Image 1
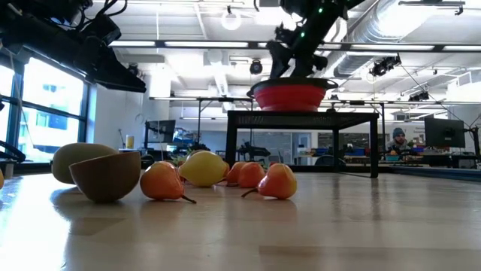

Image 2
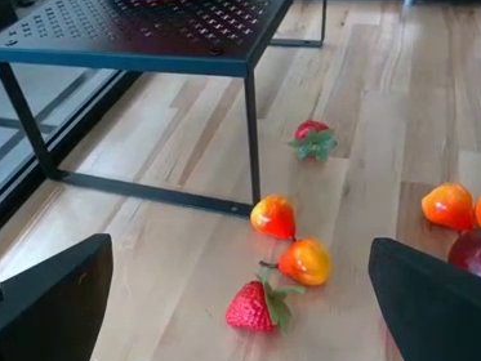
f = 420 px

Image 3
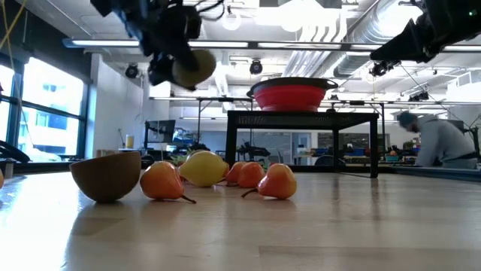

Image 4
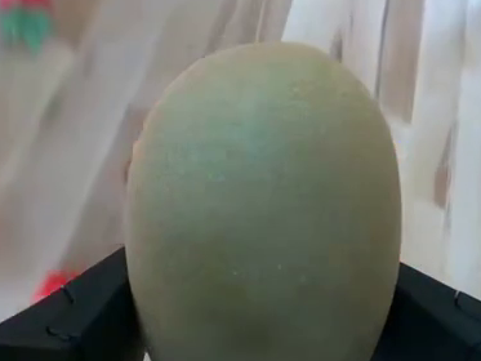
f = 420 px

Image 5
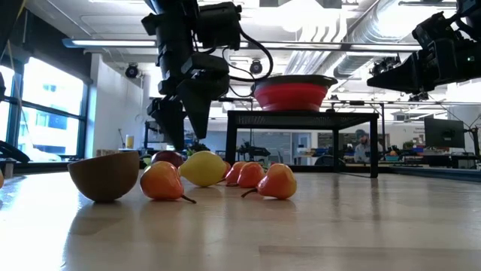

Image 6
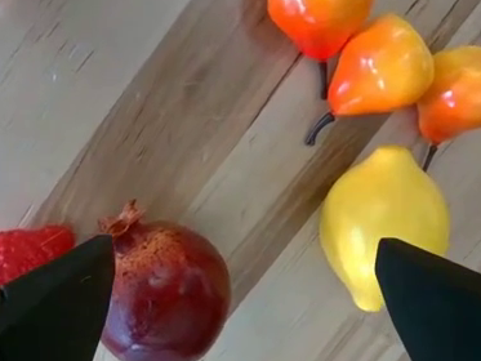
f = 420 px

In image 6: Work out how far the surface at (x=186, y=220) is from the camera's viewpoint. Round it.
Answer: Approximately 6 inches
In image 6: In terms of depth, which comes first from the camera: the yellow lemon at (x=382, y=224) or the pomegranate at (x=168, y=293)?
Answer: The pomegranate
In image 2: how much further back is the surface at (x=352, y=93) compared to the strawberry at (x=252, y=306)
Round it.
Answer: Approximately 8 inches
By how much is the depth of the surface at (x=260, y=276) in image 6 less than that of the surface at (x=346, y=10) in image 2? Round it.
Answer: 18 inches
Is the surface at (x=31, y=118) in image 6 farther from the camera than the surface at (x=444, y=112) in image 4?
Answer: No
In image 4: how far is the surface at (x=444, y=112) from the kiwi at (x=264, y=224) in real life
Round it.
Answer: Approximately 15 inches
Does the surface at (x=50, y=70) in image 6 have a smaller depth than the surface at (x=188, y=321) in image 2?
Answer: Yes
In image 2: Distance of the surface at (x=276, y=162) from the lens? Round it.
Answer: Approximately 15 inches
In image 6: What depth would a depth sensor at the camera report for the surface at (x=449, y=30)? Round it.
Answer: Approximately 7 inches
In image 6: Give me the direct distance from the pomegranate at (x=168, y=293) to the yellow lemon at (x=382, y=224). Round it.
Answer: Approximately 3 inches
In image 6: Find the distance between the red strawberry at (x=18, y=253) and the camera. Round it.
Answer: Approximately 5 inches
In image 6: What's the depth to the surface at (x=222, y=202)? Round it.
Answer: Approximately 6 inches
